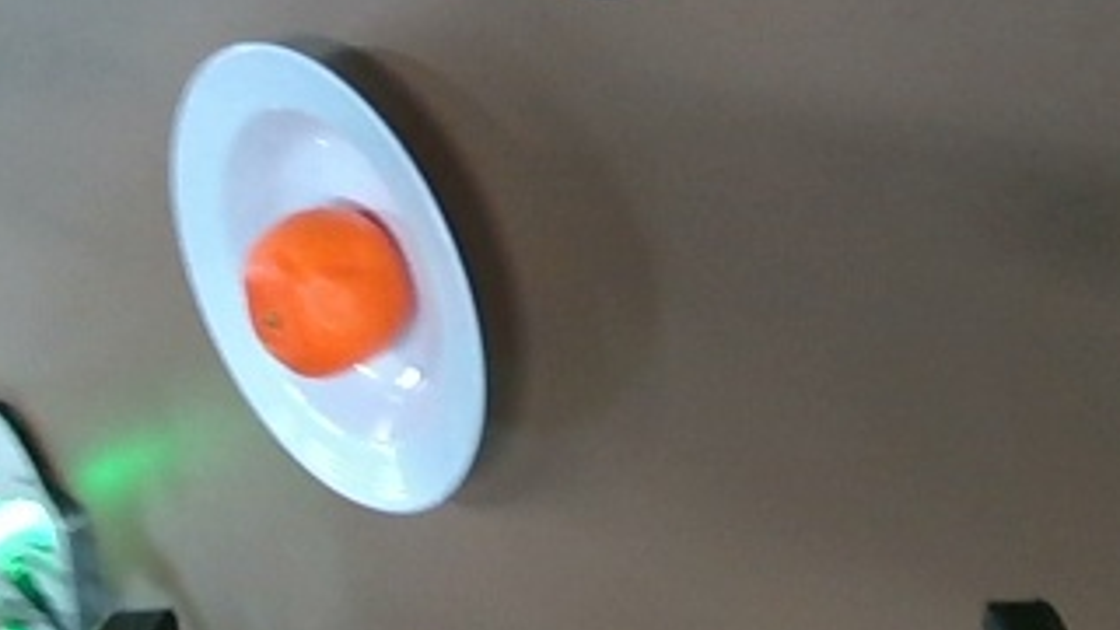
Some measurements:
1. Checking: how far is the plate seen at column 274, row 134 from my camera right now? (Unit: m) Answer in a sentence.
It's roughly 0.605 m from the lens.
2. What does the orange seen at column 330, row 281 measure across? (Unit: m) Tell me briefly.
Just about 0.071 m.
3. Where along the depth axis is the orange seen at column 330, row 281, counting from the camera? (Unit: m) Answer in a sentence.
It's 0.566 m away.
